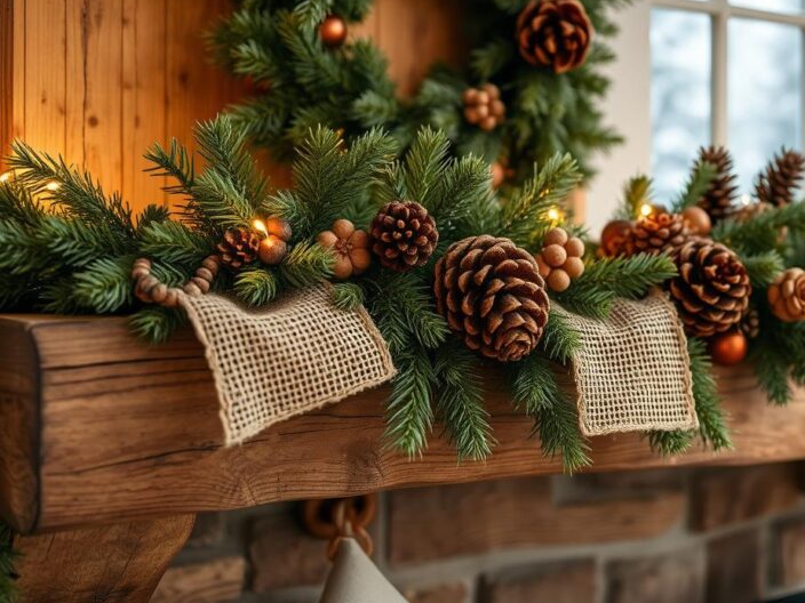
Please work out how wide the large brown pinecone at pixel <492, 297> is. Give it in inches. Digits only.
2.6
